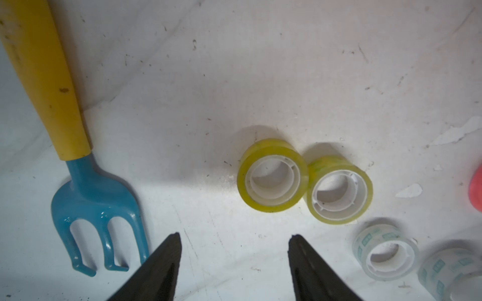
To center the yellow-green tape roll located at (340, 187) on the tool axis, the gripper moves three inches right and zero inches up.
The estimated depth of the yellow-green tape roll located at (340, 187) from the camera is five inches.
